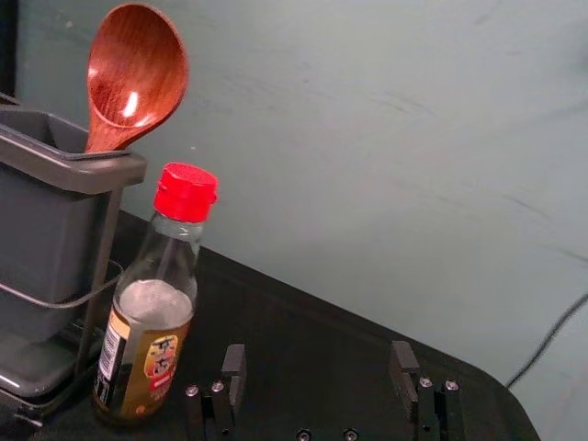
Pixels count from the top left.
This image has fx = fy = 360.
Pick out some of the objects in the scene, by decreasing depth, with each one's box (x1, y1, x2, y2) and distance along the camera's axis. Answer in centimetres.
1. wooden spoon: [85, 4, 188, 153]; 20.1 cm
2. bottle with red cap: [93, 163, 217, 425]; 19.5 cm
3. gray plastic utensil holder: [0, 105, 146, 342]; 17.9 cm

